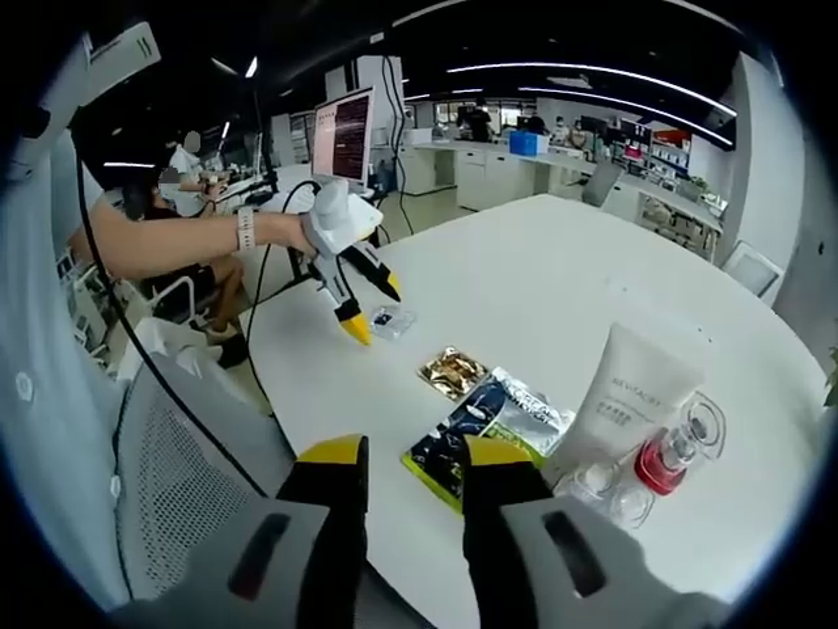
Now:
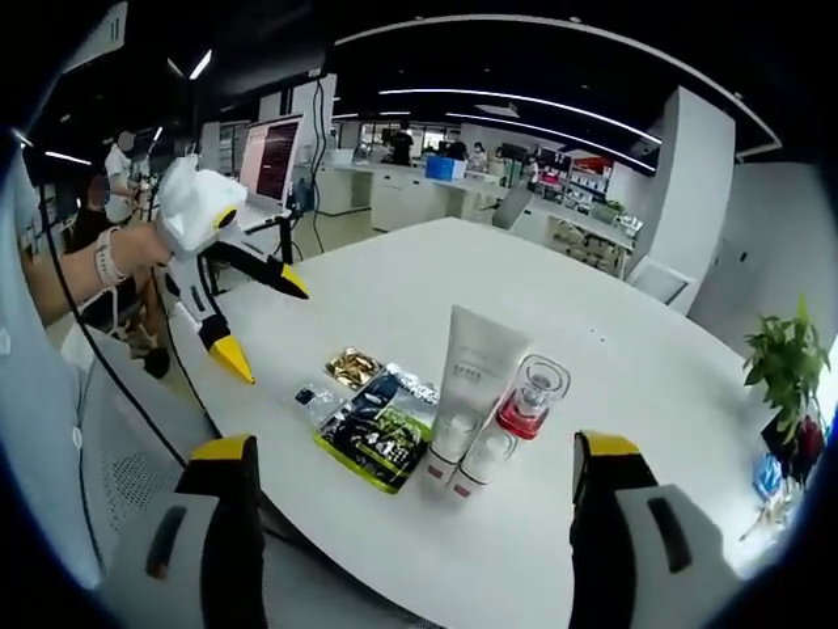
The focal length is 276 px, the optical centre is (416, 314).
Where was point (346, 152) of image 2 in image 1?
[424, 131]
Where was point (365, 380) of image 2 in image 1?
[468, 388]
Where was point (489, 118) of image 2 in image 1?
[563, 91]
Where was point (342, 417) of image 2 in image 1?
[438, 435]
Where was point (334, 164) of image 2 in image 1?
[413, 144]
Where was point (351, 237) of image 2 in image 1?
[441, 217]
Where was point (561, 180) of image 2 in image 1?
[643, 154]
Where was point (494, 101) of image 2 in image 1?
[566, 73]
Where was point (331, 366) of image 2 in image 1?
[427, 369]
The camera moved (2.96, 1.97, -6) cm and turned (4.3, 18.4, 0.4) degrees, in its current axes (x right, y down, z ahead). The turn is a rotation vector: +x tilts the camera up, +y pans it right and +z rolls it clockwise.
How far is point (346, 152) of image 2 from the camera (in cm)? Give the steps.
In image 1: (424, 131)
Lens distortion: too large to triangulate
Depth by eye ≈ 331.0 cm
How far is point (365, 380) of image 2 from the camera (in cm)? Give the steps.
In image 1: (468, 388)
Lens distortion: small
With the camera's turn undone = (468, 388) rotated by (-4.3, -18.4, -0.4) degrees = (379, 410)
Parallax in y = 410 - 380 = 30 px
Pixels from centre = 410 - 314 = 96 px
Depth = (focal length * move down - pixels from centre * move ahead) / parallax = (276 * 1.97 - 96 * (-6)) / 30 = (543.72 - (-576)) / 30 = 1119.72 / 30 = 37.3 cm
